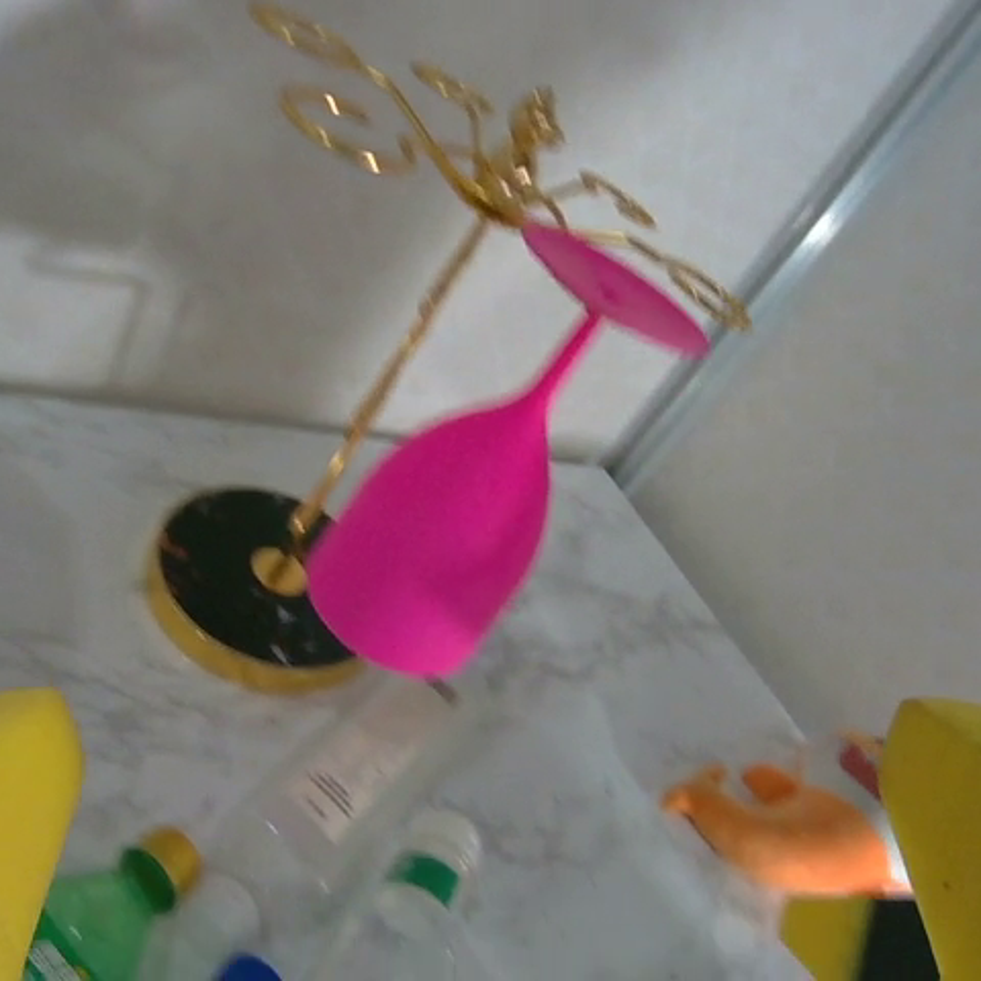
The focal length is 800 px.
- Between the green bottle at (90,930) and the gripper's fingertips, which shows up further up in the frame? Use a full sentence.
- In the frame, the gripper's fingertips appear further up.
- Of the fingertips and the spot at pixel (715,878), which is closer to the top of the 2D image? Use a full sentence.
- The fingertips are closer to the top edge than the spot at pixel (715,878).
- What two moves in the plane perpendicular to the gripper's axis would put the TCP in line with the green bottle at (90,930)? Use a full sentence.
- The planar move that aligns the end effector with the green bottle at (90,930) is 0.137 metres to the left and 0.201 metres down.
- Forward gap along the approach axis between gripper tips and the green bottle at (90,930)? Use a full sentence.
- Moving straight along its axis, the tool tip reaches the level of the green bottle at (90,930) after 0.095 metres.
